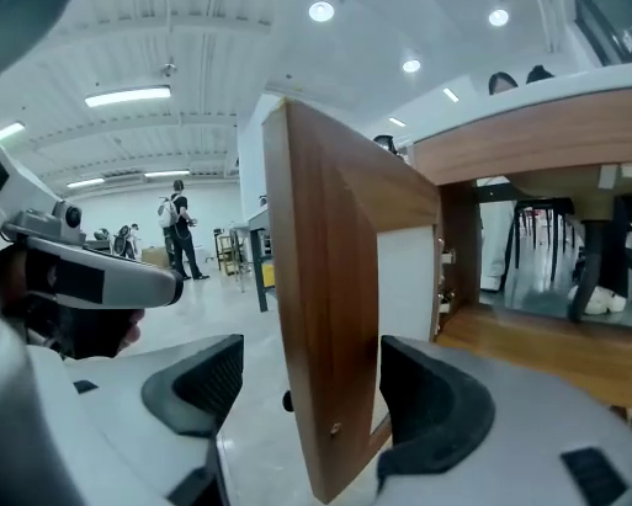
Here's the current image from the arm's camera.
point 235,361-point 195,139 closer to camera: Point 235,361.
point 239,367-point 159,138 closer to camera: Point 239,367.
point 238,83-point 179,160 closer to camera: Point 238,83.
